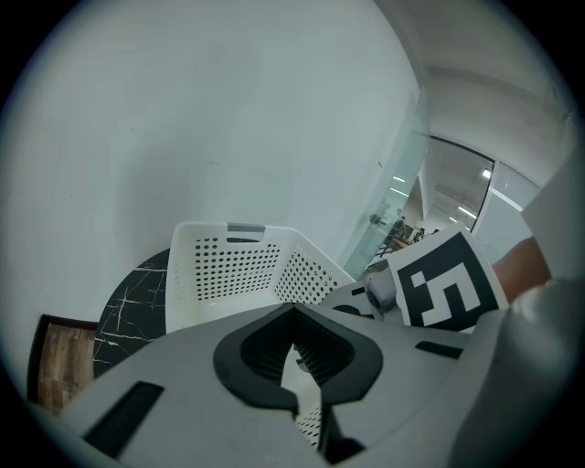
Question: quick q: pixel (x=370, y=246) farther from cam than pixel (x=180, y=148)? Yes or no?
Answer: yes

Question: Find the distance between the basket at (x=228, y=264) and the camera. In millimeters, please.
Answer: 278 millimetres

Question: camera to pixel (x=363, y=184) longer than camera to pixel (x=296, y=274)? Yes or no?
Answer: yes

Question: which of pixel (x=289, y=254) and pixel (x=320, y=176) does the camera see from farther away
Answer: pixel (x=320, y=176)

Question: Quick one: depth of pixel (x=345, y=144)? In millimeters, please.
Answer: 639 millimetres

